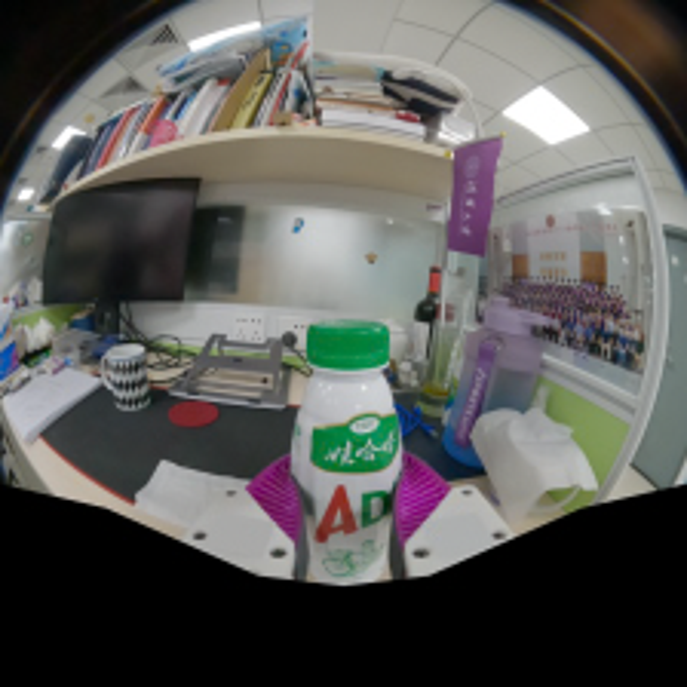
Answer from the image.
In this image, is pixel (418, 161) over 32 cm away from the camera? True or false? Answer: True.
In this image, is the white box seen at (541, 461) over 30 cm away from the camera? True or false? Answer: False.
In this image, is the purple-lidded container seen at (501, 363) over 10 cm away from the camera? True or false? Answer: True.
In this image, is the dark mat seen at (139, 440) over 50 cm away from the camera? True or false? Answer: False.
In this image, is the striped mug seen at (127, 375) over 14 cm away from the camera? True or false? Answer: True.
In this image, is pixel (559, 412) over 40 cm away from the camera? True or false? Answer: False.
